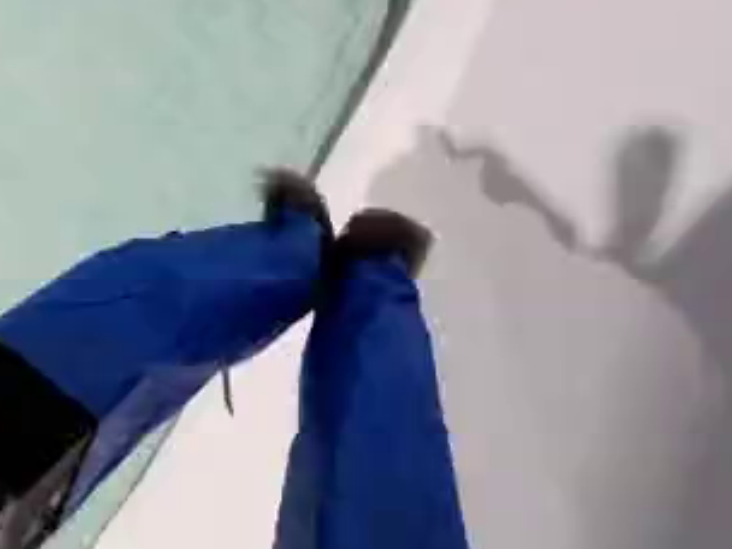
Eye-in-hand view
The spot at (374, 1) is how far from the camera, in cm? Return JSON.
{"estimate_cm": 22.3}
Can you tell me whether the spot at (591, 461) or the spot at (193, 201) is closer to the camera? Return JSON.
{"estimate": "spot at (591, 461)"}
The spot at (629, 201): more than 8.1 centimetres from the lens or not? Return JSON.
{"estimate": true}
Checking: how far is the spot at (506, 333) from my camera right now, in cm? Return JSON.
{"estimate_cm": 20.3}
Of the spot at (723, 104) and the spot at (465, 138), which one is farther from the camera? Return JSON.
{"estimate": "spot at (465, 138)"}
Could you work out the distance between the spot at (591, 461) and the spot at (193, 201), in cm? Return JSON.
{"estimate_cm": 10.5}
